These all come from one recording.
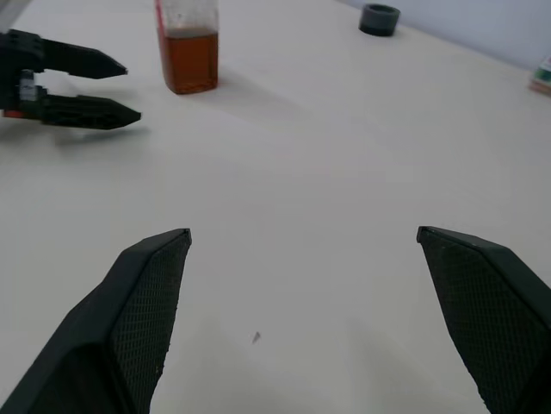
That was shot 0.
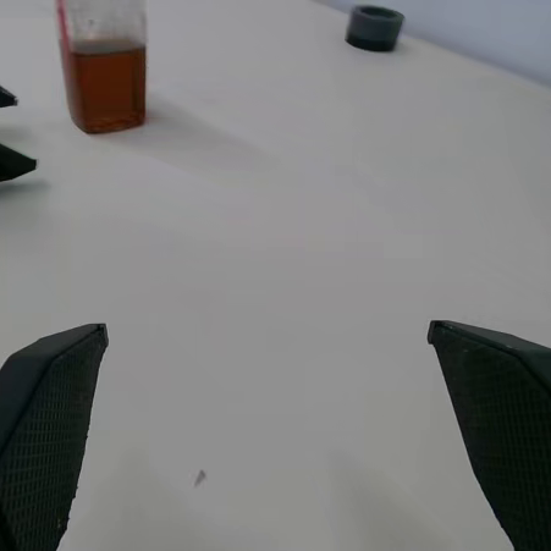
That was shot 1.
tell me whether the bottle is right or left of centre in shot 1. Left
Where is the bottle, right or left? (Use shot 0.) Left
